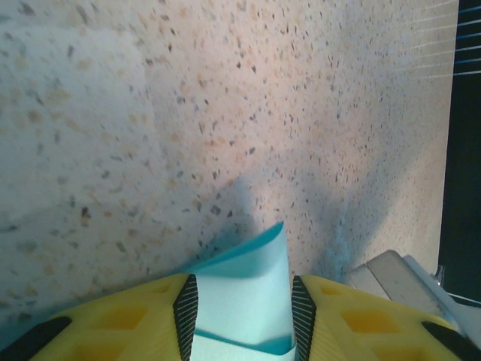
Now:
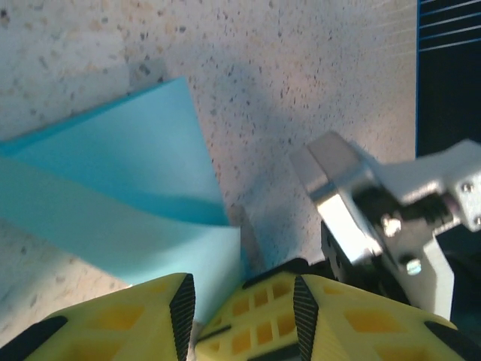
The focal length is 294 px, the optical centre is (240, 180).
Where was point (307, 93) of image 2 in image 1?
[358, 166]
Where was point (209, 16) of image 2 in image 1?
[276, 125]
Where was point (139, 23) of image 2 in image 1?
[212, 162]
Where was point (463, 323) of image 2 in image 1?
out of view
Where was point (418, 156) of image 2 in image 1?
[446, 183]
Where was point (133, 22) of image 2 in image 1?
[206, 164]
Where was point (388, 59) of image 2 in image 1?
[429, 98]
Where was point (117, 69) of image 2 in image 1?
[190, 221]
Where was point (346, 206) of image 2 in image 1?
out of view
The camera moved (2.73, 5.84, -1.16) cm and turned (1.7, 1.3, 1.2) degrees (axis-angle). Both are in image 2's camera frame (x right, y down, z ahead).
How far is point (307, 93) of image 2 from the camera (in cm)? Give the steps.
Match in image 1: (358, 166)
Lens distortion: small
Corrected for the turn = (358, 166) rotated by (-1.7, -1.3, -1.2) degrees = (350, 172)
Disparity in y = 172 − 93 = 79 px
Pixels from centre = 172 − 180 = -8 px
Depth = (focal length × move down − pixels from centre × move ahead) ÷ disparity = (294 × 5.84 − (-8) × (-1.16)) ÷ 79 = (1716.96 − 9.28) ÷ 79 = 1707.68 ÷ 79 = 21.6 cm
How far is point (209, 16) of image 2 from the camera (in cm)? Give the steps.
Match in image 1: (276, 125)
Lens distortion: small
Corrected for the turn = (276, 125) rotated by (-1.7, -1.3, -1.2) degrees = (268, 133)
Disparity in y = 133 − 16 = 117 px
Pixels from centre = 133 − 180 = -47 px
Depth = (focal length × move down − pixels from centre × move ahead) ÷ disparity = (294 × 5.84 − (-47) × (-1.16)) ÷ 117 = (1716.96 − 54.52) ÷ 117 = 1662.44 ÷ 117 = 14.2 cm
